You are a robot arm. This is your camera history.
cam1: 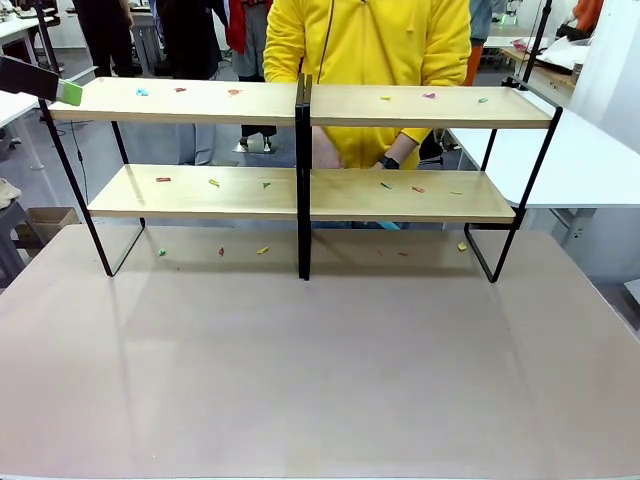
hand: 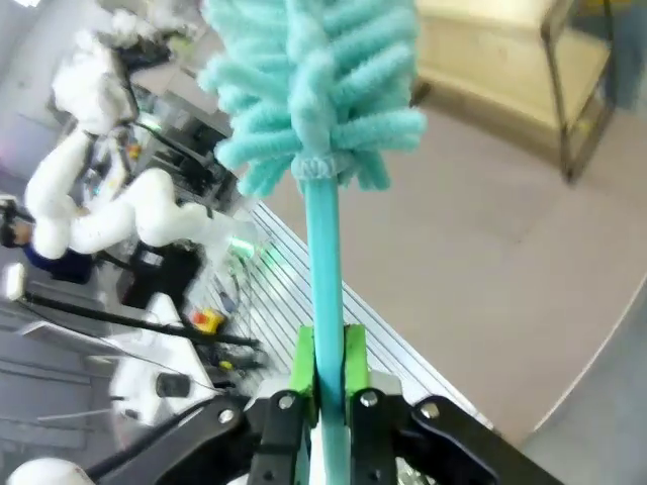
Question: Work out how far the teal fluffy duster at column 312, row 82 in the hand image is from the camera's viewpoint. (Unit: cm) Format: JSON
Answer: {"result_cm": 9.3}

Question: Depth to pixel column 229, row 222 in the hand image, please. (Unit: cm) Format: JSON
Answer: {"result_cm": 112.4}

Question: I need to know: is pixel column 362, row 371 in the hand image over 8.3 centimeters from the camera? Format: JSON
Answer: {"result": true}

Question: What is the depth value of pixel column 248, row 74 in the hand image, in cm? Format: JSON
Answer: {"result_cm": 9.7}

